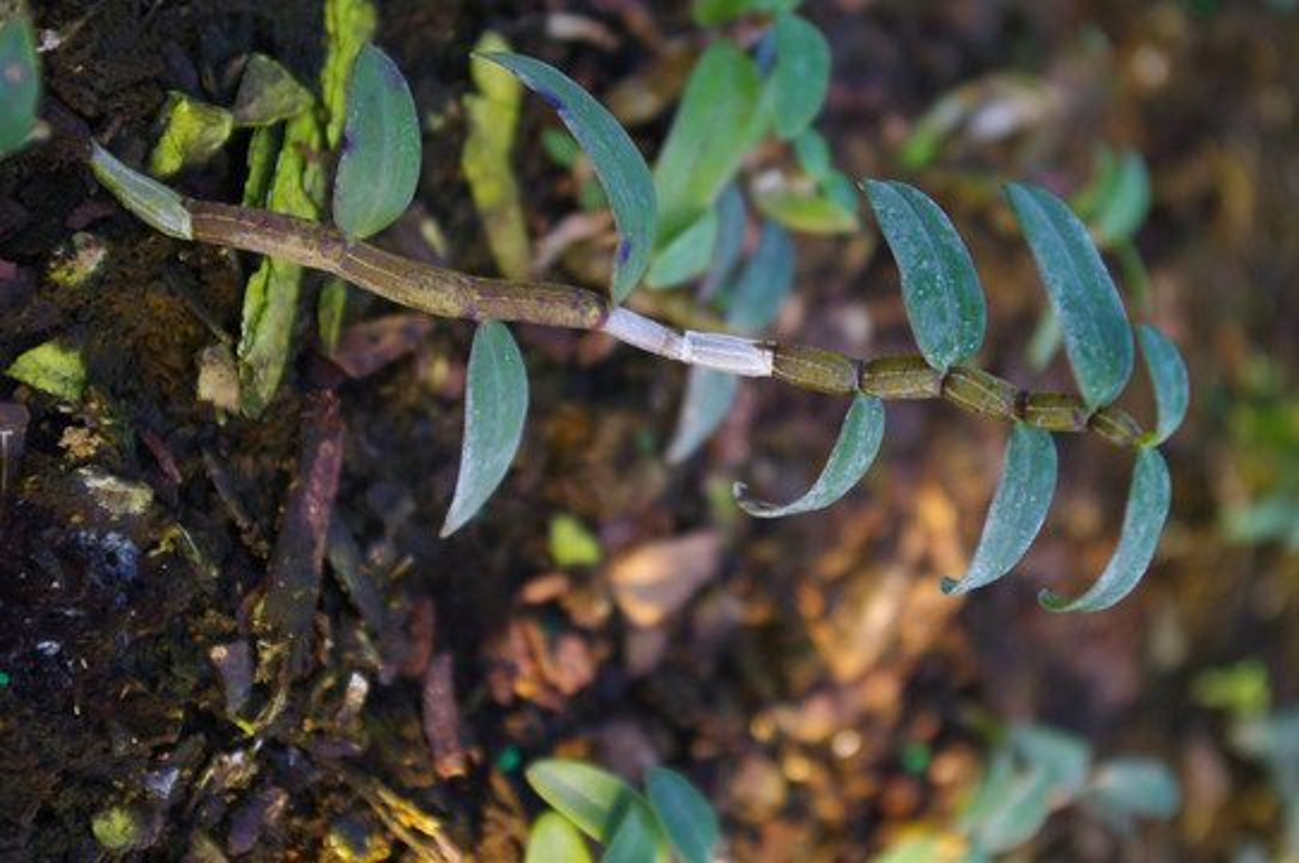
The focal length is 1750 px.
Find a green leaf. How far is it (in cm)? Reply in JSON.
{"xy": [605, 161], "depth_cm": 20.0}
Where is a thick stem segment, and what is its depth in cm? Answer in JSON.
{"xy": [595, 310], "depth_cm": 20.5}
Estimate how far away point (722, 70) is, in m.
0.250
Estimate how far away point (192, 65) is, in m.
0.215
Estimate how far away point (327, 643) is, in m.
0.227
